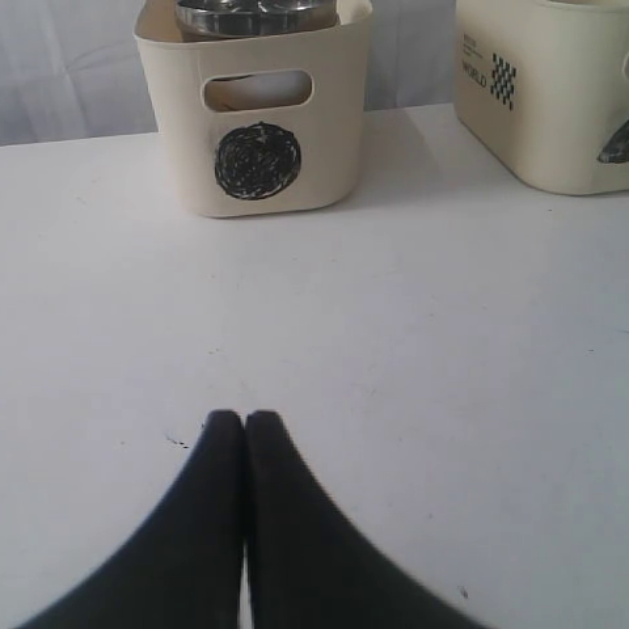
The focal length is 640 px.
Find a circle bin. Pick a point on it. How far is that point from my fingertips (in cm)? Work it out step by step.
Where the fingertips would meet: pixel (244, 457), depth ≈ 12.0 cm
Circle bin: pixel (258, 114), depth ≈ 46.7 cm
Forward = object depth − fingertip depth = 46.7 − 12.0 = 34.7 cm
Right of the fingertips ≈ 1.5 cm
Down from the fingertips ≈ -15.5 cm
Straight-line distance = √(forward² + right² + down²) = √(34.7² + 1.5² + (-15.5)²) = 38.0 cm
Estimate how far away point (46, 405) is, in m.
0.37
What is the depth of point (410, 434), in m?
0.33
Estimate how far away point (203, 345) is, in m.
0.40
